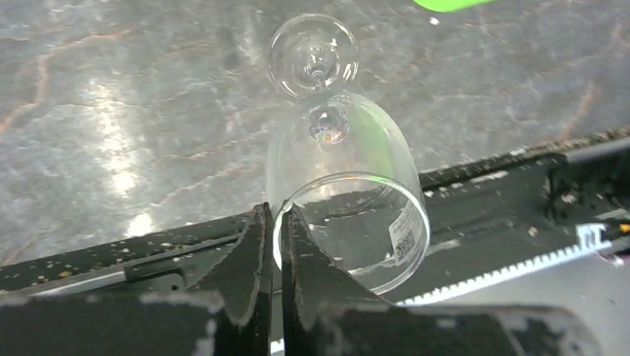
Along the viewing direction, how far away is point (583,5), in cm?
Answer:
roughly 48.5 cm
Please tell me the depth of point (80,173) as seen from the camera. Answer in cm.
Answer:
roughly 37.9 cm
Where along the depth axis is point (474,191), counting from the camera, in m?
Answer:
roughly 0.493 m
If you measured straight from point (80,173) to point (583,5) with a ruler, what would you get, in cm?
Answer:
roughly 53.5 cm
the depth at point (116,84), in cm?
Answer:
roughly 37.2 cm
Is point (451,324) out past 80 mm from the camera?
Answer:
nope
